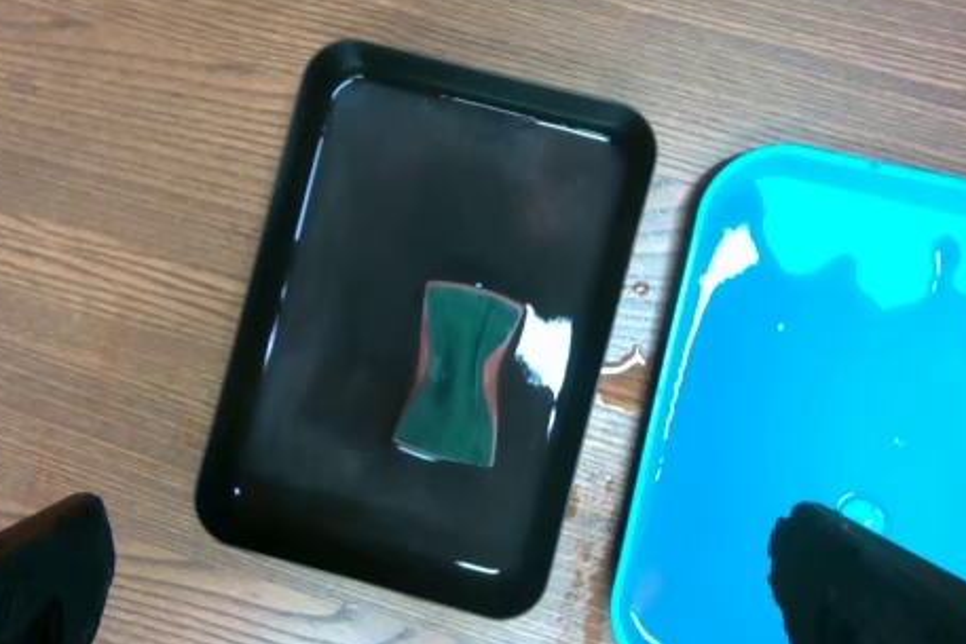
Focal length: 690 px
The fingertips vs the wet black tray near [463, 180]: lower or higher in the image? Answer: The fingertips are lower in the image.
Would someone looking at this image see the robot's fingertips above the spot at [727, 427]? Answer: No.
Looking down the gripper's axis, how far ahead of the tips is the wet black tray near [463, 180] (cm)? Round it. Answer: Approx. 31 cm.
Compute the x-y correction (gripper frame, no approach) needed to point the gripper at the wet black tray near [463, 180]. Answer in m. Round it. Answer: Shift 0.01 m to the right and 0.04 m down.
